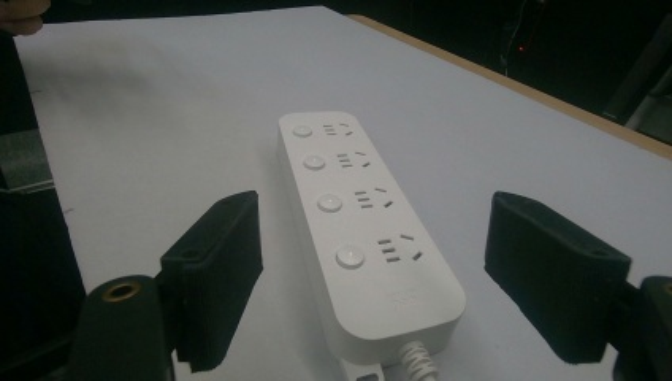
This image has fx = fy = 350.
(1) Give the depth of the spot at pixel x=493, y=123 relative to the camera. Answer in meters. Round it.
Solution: 0.39m
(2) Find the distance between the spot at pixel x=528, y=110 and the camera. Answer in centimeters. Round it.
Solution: 44cm
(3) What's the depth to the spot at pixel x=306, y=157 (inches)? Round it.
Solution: 10in
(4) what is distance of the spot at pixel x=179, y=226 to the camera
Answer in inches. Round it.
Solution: 9in
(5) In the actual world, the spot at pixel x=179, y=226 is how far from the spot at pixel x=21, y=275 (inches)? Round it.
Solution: 6in
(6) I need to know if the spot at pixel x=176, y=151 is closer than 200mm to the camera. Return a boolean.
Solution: false
